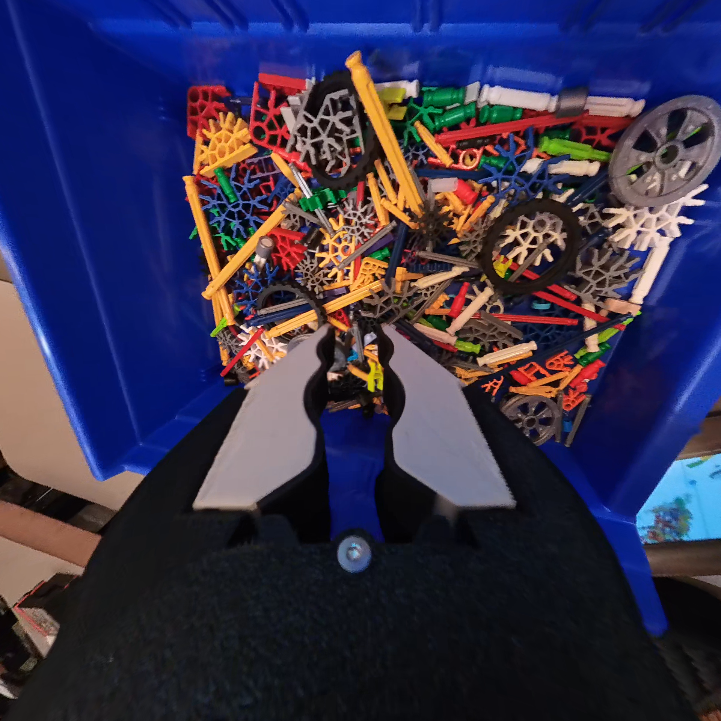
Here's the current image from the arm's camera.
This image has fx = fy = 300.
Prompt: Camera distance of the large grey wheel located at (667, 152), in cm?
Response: 12.9

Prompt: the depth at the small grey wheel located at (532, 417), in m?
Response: 0.194

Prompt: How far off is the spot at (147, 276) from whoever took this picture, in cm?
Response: 16.8

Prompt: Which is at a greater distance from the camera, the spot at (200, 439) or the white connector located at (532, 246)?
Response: white connector located at (532, 246)

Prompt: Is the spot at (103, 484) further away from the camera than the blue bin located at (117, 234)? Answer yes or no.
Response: yes

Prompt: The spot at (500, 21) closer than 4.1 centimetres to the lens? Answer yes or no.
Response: no

